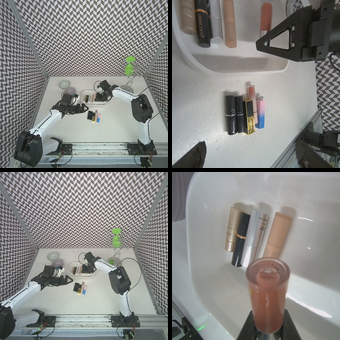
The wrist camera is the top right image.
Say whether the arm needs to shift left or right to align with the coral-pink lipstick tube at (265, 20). Hmm, right.
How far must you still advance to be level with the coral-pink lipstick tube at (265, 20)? Still 14.2 cm.
